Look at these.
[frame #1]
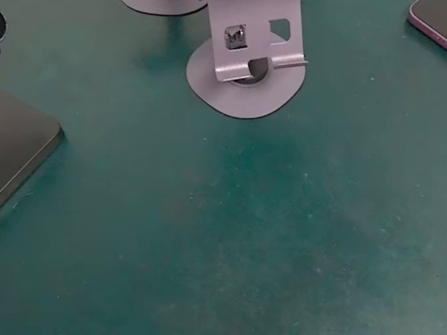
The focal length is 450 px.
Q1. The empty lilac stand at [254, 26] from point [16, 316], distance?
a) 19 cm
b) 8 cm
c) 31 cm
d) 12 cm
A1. a

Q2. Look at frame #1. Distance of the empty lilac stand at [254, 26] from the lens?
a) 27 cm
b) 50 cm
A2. a

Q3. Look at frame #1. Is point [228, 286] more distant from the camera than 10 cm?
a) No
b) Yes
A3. b

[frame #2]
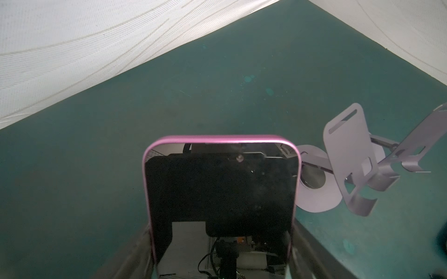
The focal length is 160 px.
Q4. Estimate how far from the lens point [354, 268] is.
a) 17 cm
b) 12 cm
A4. a

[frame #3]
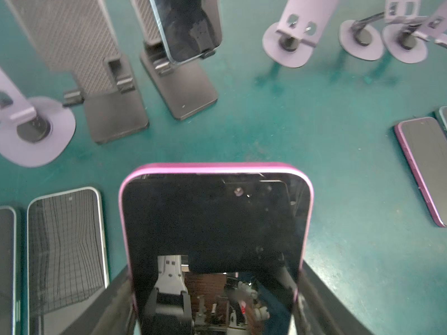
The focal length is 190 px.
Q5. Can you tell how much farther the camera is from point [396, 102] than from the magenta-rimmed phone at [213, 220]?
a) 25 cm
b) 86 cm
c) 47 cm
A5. a

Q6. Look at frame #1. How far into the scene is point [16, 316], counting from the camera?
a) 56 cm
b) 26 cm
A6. b

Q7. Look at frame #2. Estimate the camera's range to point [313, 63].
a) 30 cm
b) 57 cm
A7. a

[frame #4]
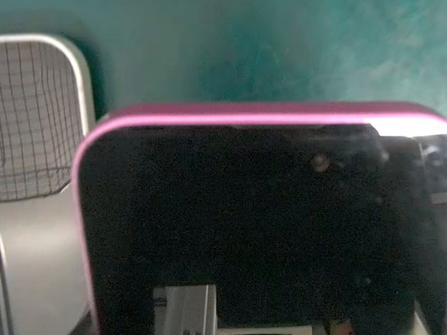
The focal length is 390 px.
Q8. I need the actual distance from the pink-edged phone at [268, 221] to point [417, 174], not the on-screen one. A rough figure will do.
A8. 3 cm.

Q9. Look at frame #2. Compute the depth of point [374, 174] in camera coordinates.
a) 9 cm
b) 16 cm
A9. b

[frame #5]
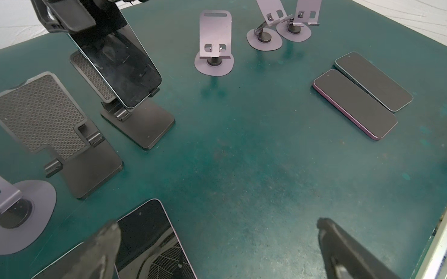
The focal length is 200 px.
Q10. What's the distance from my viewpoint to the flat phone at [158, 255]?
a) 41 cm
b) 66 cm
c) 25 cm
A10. c

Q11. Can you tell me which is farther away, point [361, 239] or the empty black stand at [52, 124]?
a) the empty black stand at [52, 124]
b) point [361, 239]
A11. b

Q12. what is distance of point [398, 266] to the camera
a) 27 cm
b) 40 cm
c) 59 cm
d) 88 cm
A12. a

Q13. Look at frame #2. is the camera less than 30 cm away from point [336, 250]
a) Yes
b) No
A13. a

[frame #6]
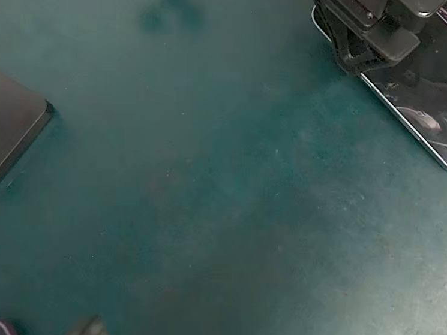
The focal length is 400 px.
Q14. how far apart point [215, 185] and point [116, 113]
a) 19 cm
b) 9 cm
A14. b

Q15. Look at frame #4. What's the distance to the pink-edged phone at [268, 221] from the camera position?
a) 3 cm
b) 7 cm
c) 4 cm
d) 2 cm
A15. b

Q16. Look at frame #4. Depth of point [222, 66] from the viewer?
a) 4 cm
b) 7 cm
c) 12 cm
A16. c

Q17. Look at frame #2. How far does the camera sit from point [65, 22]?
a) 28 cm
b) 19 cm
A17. b

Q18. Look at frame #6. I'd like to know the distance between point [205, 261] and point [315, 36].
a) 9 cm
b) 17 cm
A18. b

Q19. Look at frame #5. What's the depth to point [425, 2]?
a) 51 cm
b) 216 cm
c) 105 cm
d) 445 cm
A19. a

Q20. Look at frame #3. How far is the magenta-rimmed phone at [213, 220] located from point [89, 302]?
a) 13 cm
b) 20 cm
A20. b

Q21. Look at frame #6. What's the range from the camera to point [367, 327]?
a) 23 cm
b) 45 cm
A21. a

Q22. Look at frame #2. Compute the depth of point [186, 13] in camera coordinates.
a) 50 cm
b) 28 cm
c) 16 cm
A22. b

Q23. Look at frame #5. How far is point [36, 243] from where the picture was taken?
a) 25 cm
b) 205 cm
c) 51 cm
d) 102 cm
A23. a

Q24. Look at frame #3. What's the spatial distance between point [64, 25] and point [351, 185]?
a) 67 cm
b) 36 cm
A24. b

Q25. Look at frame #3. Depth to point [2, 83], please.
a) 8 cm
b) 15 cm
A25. b

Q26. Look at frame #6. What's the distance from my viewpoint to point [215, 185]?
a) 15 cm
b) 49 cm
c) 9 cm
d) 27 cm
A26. d

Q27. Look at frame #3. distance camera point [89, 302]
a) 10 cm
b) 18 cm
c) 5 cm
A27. b

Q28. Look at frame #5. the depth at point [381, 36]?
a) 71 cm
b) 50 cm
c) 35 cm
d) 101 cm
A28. b

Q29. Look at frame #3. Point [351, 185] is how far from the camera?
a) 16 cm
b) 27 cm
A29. b

